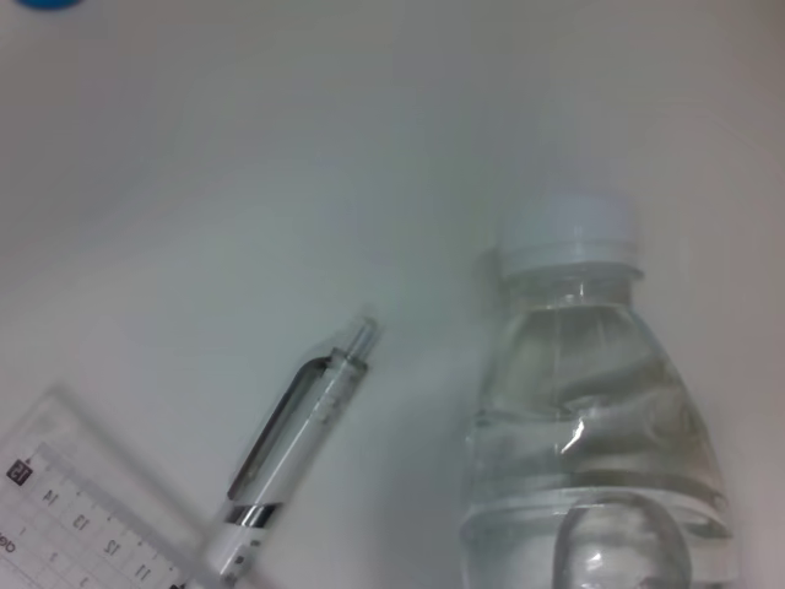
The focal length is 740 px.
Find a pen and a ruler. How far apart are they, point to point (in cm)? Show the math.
Pen: pixel (293, 455), depth ≈ 20.6 cm
Ruler: pixel (74, 523), depth ≈ 20.6 cm
Difference across the image ≈ 6.2 cm
Depth difference = 20.6 − 20.6 = 0.0 cm
Total distance = √(difference across the image² + depth difference²) = √(6.2² + 0.0²) = 6.2 cm
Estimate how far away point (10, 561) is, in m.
0.205
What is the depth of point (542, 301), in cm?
20.8
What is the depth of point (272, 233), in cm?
21.7
